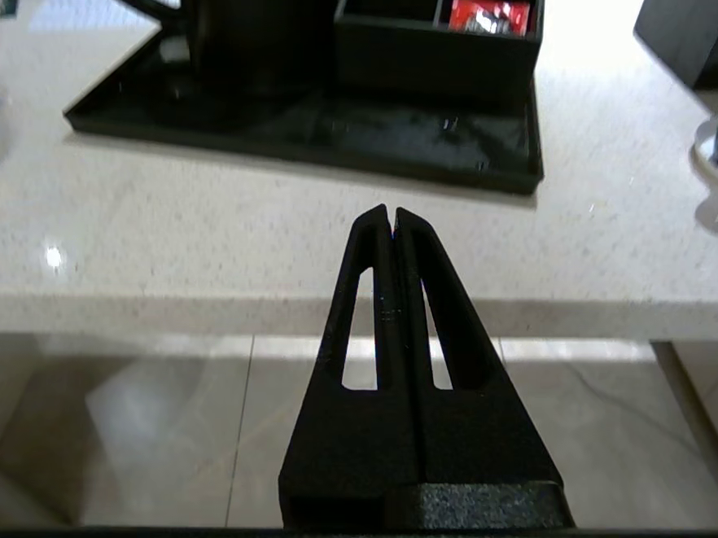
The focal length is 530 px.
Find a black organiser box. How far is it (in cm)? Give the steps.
Position in the image: (404, 56)
Opposite edges: (335, 24), (543, 31)
Size in pixels = sqrt((543 - 335)^2 + (31 - 24)^2) = 208 px
Actual size: about 16.2 cm
Depth = focal length * actual size / size in pixels = 530 * 16.2 / 208 = 41.3 cm
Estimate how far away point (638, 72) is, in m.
0.49
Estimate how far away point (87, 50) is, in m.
0.52
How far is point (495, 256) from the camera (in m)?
0.33
